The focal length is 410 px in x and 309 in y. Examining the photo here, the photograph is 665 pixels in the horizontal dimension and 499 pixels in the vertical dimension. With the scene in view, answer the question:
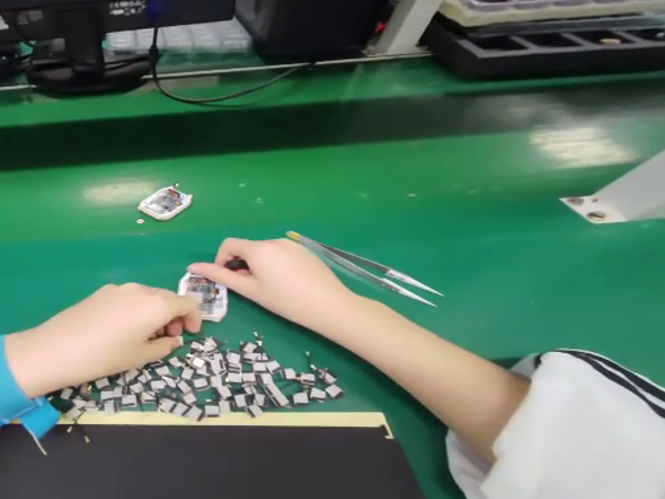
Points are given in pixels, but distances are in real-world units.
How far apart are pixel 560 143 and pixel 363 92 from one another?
0.882 feet

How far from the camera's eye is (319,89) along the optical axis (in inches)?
26.26

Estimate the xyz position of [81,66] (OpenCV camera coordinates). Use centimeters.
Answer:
(-33.2, -35.5, 48.6)

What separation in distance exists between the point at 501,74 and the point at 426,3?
165 mm

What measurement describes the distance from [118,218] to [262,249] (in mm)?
153

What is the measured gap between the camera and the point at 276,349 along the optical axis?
12.28 inches

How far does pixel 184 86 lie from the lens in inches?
23.25

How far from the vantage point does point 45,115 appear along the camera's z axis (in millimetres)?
514

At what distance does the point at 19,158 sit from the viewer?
0.592m

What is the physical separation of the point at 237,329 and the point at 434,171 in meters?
0.328

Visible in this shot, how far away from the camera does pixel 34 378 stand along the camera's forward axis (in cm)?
17.5

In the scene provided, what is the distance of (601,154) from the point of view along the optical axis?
614 mm

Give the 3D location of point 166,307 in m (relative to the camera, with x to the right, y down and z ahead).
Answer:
(-0.091, 0.048, 0.233)

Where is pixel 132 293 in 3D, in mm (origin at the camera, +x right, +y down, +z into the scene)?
(-111, 38, 229)

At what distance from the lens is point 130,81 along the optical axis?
20.95 inches

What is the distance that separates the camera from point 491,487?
264mm
